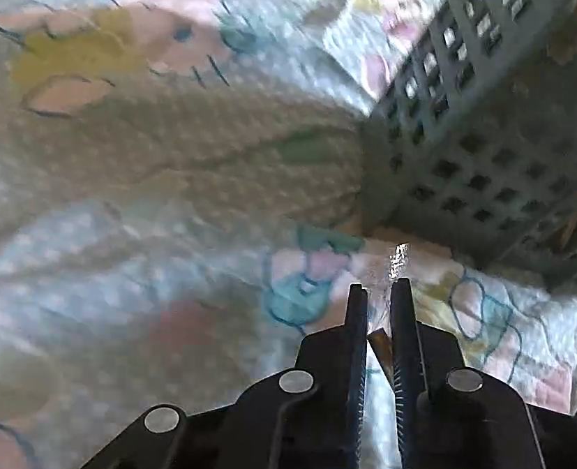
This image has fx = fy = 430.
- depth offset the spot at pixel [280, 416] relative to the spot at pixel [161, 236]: -2.0 in
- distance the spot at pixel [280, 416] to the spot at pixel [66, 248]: 3.0 in
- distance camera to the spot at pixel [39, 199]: 4.5 in
